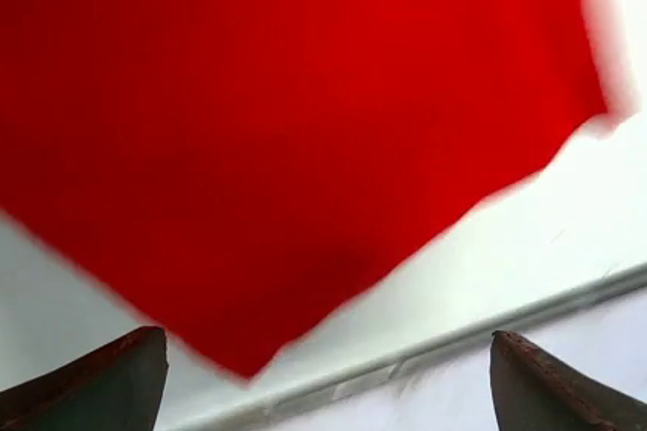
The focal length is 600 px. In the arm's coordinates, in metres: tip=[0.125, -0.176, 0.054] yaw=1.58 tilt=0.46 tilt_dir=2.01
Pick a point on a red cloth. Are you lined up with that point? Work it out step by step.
Red cloth: pixel (233, 102)
Going straight down, the gripper lands at: (271, 249)
Gap right in the picture ≈ -0.006 m
Gap up in the picture ≈ 0.048 m
Picture right, in the arm's axes = (cos(yaw), sin(yaw)) = (cos(1.58), sin(1.58)) = (-0.009, 1.000)
Picture up, in the arm's axes = (-sin(yaw), cos(yaw)) = (-1.000, -0.009)
Move = gap right × picture right + gap up × picture up = -0.006 × (-0.009, 1.000) + 0.048 × (-1.000, -0.009) = (-0.048, -0.006) m
New position = tip + move = (0.125, -0.176) + (-0.048, -0.006) = (0.077, -0.182) m
Length of the move = √((-0.048)² + (-0.006)²) = 0.048 m
Lined up (within 0.02 m)? 0.048 ≥ 0.02, so no
